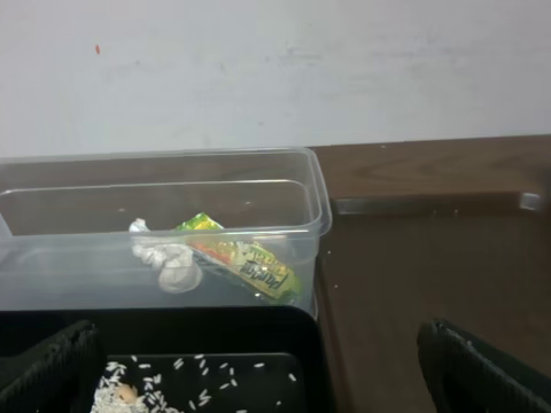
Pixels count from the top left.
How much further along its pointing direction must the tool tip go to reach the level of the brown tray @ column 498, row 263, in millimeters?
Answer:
The along-axis distance from the fingertips to the brown tray @ column 498, row 263 works out to 224 millimeters.
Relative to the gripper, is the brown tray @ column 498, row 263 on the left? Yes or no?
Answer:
No
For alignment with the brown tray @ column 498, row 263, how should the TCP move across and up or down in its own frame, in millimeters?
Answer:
The sideways and vertical offset from the gripper's axis to the brown tray @ column 498, row 263 is 228 millimeters to the right and 131 millimeters down.
